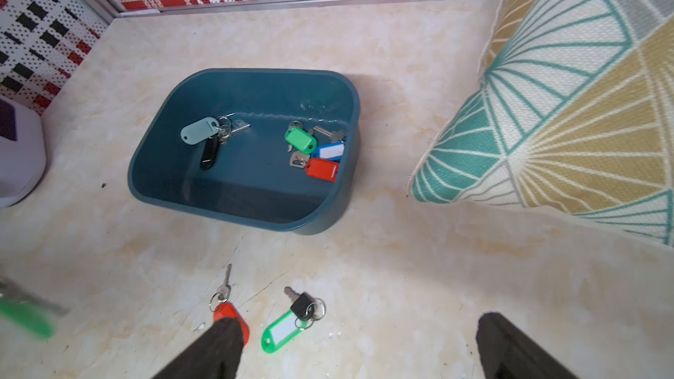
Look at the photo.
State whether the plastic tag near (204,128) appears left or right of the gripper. left
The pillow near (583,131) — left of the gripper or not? no
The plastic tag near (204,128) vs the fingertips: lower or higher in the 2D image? higher
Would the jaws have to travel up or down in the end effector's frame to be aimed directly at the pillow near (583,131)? up
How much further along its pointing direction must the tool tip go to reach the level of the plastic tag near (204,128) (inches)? 10.8 in
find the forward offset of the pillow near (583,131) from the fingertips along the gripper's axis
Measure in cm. 7.8 cm
